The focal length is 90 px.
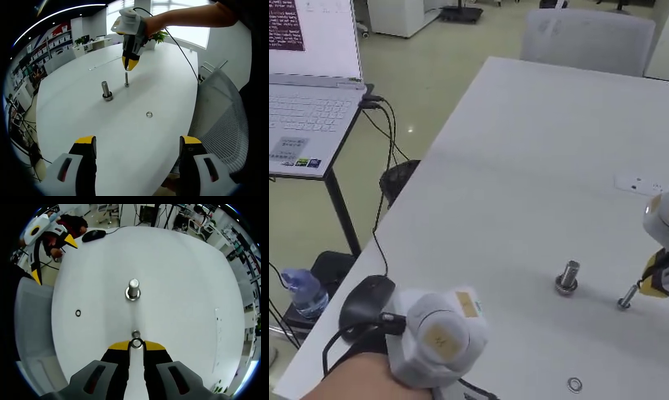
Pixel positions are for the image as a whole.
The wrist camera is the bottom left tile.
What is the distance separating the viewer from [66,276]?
0.217 meters

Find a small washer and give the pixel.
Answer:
(136, 344)

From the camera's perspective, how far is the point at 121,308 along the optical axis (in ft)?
0.662

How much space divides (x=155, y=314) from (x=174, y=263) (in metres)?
0.185

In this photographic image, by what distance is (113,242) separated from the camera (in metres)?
0.254

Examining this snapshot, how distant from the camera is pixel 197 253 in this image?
273mm

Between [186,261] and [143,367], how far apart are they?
373mm

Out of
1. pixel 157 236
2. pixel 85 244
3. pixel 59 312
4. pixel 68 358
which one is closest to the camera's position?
pixel 68 358

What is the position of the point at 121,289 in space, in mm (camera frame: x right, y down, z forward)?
(-28, -35, 213)

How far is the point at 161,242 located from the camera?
26.7 centimetres

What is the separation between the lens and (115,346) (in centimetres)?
8.5

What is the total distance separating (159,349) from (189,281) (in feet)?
0.799

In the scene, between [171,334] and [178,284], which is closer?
[171,334]

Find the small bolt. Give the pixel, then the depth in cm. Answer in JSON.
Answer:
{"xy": [136, 334], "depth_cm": 18.5}

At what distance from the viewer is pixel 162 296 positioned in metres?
0.214

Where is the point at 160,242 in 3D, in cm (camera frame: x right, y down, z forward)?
(10.5, -23.7, 26.5)

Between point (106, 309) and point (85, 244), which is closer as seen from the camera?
point (106, 309)

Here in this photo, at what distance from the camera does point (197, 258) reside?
265 millimetres
